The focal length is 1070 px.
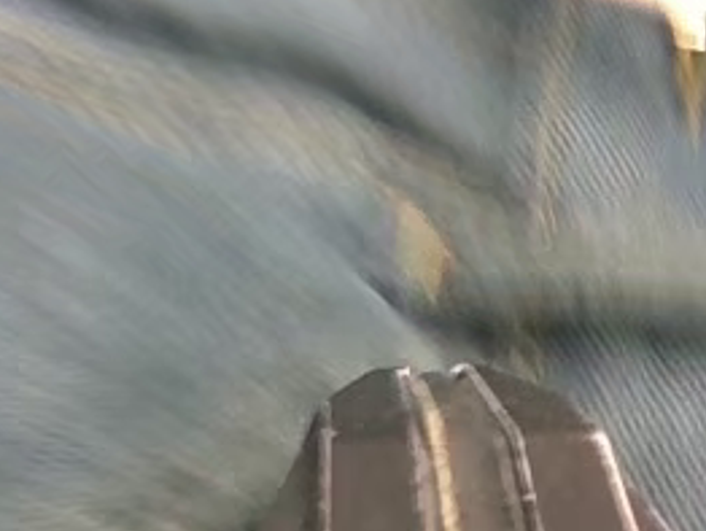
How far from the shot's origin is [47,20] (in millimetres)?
152

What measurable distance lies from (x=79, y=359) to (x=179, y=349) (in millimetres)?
10

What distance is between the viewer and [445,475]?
0.068 metres

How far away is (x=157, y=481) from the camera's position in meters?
0.094

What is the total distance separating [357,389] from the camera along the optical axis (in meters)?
0.082

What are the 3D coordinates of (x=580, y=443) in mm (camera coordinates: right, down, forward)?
(15, 12, 70)

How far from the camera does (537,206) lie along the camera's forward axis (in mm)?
119

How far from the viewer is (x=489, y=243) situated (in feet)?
0.379

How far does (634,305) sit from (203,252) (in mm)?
48

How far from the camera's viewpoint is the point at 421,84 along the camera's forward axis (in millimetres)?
144

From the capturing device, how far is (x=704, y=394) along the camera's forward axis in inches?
4.14

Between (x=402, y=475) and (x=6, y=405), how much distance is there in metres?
0.054

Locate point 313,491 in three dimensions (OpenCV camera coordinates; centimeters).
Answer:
(-0.3, 1.5, 6.8)

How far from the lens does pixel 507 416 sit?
0.241ft

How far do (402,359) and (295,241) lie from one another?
24 millimetres

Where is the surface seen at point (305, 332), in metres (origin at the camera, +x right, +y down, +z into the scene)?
(-0.005, 0.008, 0.117)
